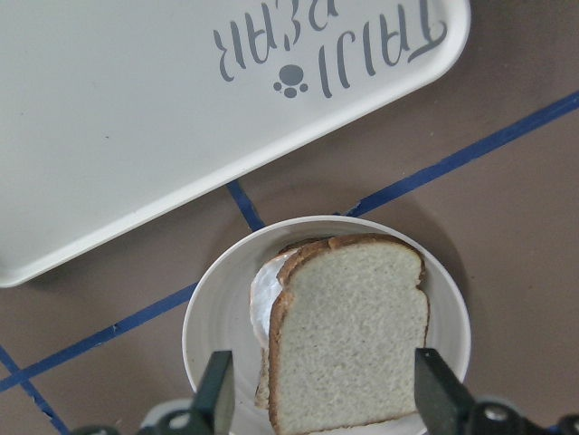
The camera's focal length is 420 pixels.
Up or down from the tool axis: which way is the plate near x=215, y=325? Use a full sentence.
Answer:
In the gripper's own frame, the vertical direction toward the plate near x=215, y=325 is down.
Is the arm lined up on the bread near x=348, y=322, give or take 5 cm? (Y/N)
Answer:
Y
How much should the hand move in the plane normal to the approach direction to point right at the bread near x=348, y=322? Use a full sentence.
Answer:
The sideways and vertical offset from the gripper's axis to the bread near x=348, y=322 is 2.4 cm right and 2.0 cm down.
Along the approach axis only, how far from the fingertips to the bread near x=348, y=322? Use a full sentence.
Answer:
Moving straight along its axis, the tool tip reaches the level of the bread near x=348, y=322 after 10.5 cm.
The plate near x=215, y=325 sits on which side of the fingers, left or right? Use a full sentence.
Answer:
Horizontally, the plate near x=215, y=325 is offset from the gripper to the left.
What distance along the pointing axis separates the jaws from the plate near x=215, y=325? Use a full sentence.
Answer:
The gripper's remaining advance to be level with the plate near x=215, y=325 is 14.3 cm.
